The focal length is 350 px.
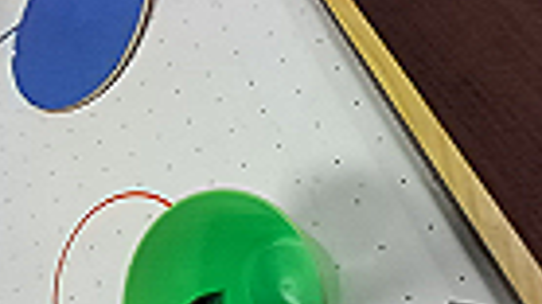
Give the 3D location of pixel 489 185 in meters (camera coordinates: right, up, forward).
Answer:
(0.523, -0.080, 0.828)

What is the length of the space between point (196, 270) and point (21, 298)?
188mm

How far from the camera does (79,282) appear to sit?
245 mm

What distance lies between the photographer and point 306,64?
0.221m

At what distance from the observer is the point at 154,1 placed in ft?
0.960

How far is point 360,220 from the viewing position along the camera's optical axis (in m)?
0.182

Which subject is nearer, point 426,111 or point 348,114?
point 426,111

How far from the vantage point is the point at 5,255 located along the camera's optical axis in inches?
11.10

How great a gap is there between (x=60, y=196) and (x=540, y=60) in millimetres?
1052

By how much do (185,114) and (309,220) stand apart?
117 millimetres

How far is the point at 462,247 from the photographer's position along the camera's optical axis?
160 mm

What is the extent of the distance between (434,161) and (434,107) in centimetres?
86.9

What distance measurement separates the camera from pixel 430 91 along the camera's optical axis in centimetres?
95.2

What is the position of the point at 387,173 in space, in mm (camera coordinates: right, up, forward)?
(61, -11, 183)

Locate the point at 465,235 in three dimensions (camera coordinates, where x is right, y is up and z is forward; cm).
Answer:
(9.0, -3.9, 16.0)

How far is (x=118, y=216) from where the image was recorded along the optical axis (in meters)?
0.247

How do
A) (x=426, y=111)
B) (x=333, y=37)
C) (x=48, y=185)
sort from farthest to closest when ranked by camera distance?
1. (x=48, y=185)
2. (x=333, y=37)
3. (x=426, y=111)

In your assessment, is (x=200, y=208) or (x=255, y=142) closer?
(x=200, y=208)

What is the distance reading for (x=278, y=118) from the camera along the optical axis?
0.219m

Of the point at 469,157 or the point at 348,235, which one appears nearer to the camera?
the point at 348,235

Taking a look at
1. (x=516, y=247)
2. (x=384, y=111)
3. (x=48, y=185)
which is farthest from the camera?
(x=48, y=185)

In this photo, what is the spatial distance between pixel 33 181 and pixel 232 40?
0.200 meters

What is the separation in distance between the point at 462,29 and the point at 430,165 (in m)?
0.977
